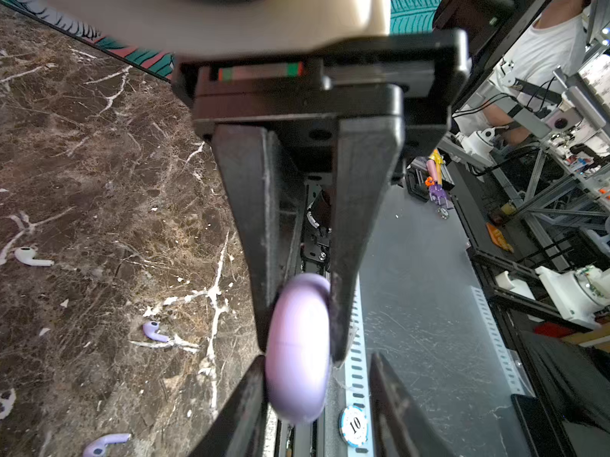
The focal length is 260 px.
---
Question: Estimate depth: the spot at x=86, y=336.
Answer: Estimated at 28.6 centimeters.

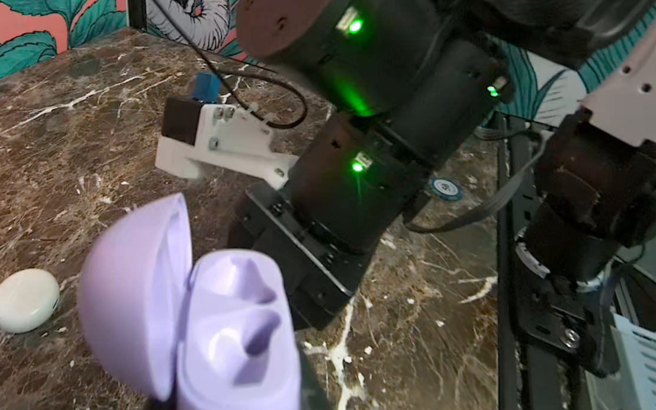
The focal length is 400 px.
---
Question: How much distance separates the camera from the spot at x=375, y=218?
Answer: Roughly 20.6 centimeters from the viewpoint.

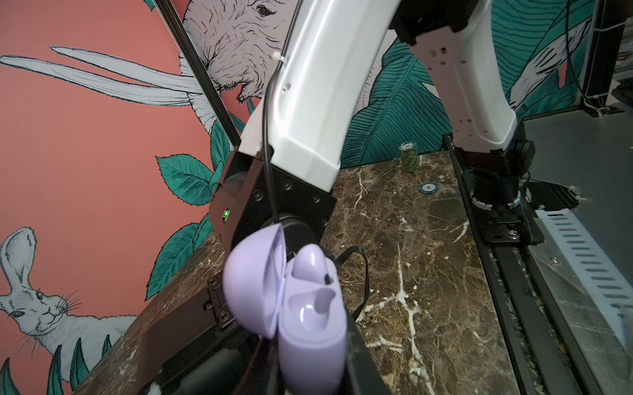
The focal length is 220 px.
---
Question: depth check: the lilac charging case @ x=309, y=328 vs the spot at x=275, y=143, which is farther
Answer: The spot at x=275, y=143, it's more distant.

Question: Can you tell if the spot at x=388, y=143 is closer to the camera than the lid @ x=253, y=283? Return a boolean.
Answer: false

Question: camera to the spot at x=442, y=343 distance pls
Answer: Roughly 27.7 centimeters from the viewpoint.

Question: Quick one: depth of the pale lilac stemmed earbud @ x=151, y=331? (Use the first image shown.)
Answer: 30.5 centimeters from the camera.

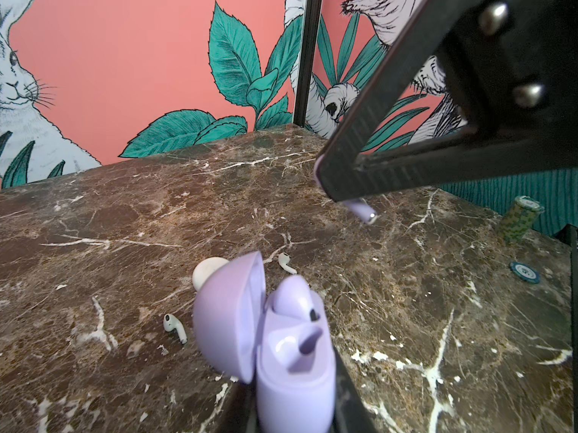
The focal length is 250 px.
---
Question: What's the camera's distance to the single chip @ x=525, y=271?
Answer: Close to 38.8 centimeters.

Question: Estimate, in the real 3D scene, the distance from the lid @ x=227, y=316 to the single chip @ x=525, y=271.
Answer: It comes to 50.1 centimeters.

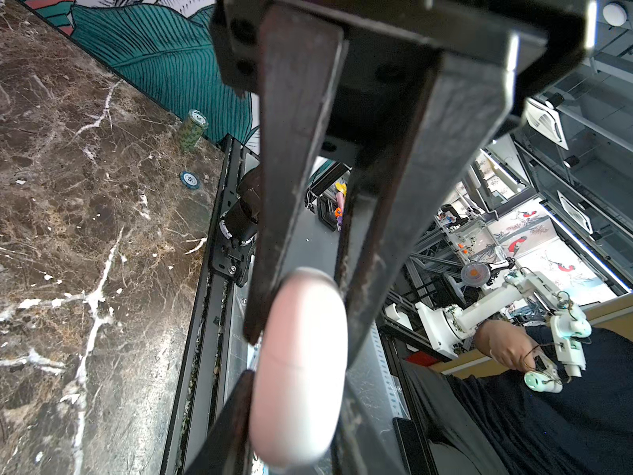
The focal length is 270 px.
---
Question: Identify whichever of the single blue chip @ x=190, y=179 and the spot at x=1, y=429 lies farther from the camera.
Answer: the single blue chip @ x=190, y=179

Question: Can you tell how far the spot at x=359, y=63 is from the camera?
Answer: I'd say 7.1 centimeters.

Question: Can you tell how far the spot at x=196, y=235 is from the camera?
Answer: About 42.6 centimeters from the camera.

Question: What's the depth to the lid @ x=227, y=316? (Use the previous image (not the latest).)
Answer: The depth is 6.5 centimeters.

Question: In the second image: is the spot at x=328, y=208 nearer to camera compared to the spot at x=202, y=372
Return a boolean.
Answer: false

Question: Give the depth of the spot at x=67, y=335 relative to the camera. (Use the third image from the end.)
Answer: 46.1 centimeters or so.

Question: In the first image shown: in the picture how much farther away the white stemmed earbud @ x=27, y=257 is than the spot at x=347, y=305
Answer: Depth difference is 20.7 centimeters.

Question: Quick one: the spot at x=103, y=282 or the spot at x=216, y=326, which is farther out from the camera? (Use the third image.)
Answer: Probably the spot at x=103, y=282.

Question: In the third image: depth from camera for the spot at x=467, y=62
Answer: I'd say 22.5 centimeters.

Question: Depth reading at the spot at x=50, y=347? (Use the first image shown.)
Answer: Around 27.1 centimeters.

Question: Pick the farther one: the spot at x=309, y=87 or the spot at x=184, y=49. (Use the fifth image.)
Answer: That would be the spot at x=184, y=49.

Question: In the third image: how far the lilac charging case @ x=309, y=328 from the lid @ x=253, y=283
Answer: Looks like 1.9 centimeters.

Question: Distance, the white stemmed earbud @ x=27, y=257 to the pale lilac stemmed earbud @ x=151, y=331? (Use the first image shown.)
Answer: Roughly 15.0 centimeters in a straight line.

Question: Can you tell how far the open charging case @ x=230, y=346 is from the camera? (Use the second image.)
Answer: Depth: 7.3 centimeters.

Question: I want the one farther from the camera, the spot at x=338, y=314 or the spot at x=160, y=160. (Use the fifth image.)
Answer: The spot at x=160, y=160, I'd say.

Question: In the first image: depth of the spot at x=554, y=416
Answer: I'd say 49.8 centimeters.

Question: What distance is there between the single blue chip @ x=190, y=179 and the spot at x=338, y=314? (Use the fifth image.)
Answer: I get 49.1 centimeters.

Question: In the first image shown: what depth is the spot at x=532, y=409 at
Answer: Approximately 47.5 centimeters.

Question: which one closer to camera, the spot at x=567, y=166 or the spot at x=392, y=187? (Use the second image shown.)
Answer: The spot at x=392, y=187 is in front.

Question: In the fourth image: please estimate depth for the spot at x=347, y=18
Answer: It's about 67.4 centimeters away.

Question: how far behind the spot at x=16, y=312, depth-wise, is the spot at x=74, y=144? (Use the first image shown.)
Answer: 12.6 centimeters farther.

